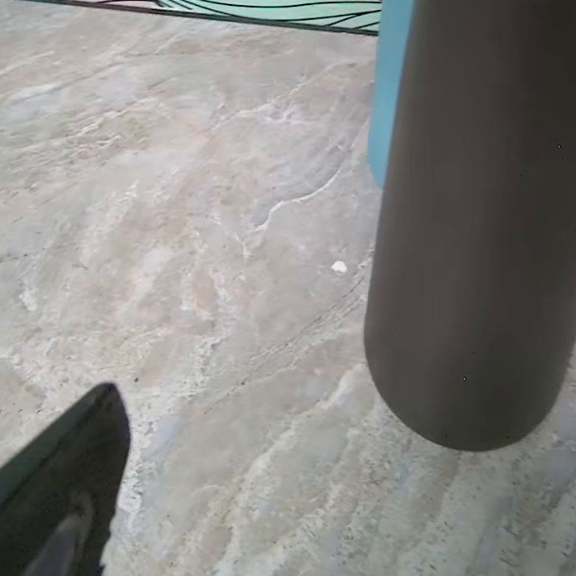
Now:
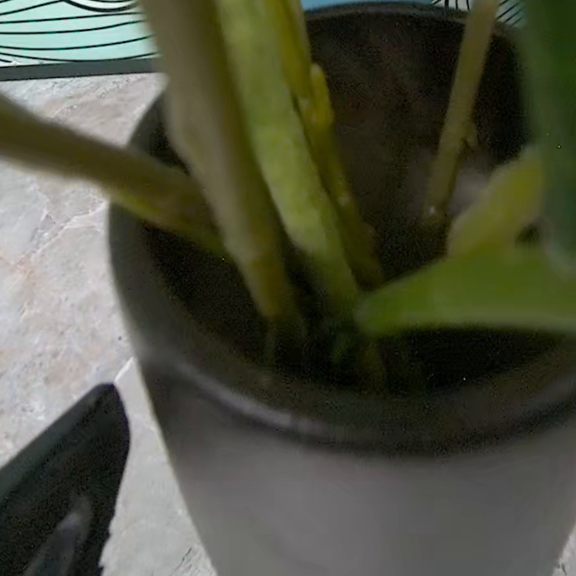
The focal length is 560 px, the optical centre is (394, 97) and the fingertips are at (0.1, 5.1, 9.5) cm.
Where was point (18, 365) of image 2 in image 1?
[203, 190]
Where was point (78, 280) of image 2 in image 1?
[244, 148]
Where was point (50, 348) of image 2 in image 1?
[225, 184]
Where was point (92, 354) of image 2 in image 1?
[254, 193]
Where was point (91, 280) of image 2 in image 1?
[253, 150]
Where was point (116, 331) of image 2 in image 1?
[272, 183]
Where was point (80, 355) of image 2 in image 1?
[246, 193]
